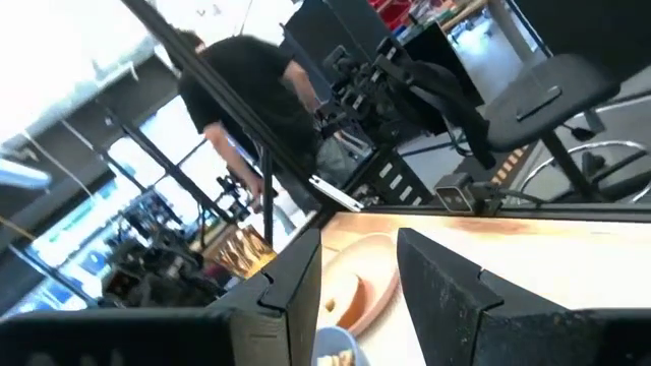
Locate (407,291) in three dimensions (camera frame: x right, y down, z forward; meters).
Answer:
(0.023, 0.030, 0.095)

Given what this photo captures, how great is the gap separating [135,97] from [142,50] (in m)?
0.51

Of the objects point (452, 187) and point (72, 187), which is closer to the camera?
point (452, 187)

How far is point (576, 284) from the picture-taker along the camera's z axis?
28.9cm

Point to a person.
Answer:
[244,92]

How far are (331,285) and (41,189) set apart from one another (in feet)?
12.72

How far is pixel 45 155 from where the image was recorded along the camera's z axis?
321.9 cm

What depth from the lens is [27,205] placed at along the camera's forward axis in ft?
10.35

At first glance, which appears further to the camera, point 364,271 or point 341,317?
point 364,271

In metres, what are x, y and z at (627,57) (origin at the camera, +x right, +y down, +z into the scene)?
(1.450, -0.630, 1.585)

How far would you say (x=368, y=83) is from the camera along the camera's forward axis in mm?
782

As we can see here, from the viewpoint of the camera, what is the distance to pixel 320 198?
33.92 inches

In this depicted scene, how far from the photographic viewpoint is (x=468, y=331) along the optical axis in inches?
2.46

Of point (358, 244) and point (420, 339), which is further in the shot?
point (358, 244)

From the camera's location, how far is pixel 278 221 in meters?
0.81

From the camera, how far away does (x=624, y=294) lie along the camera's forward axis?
0.26 m

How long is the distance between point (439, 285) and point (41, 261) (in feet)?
13.84

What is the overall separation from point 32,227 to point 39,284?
0.55 meters
